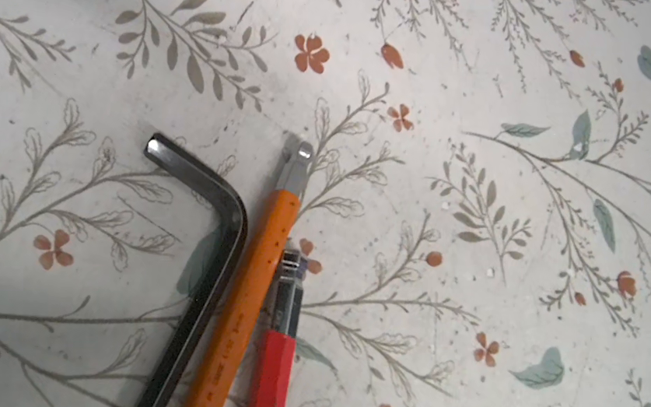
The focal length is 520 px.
Prompt: Find the distance between the spot at (x=147, y=286) and the camera.
Response: 6.4 inches

Prompt: Which sits further from the lens, the spot at (x=370, y=299) or the spot at (x=572, y=123)?
Response: The spot at (x=572, y=123)

Prompt: Report the depth value at the spot at (x=515, y=159).
Response: 10.3 inches

Prompt: If you stretched a string from the spot at (x=572, y=123) straight to the spot at (x=147, y=286), how long would it be?
Response: 8.6 inches

Prompt: What's the camera depth reading for the spot at (x=239, y=39)?
Response: 8.1 inches

Prompt: What is the distance between the camera and the spot at (x=380, y=263)?
Response: 8.3 inches

Prompt: How far is the spot at (x=37, y=175) from me, looking through this camera?
Response: 6.0 inches

